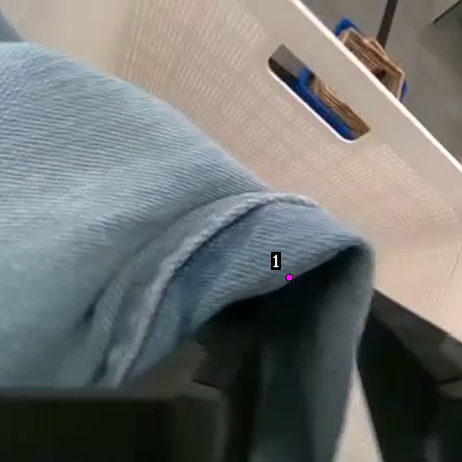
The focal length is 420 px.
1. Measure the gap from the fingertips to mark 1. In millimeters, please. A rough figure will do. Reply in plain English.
I estimate 28 mm.
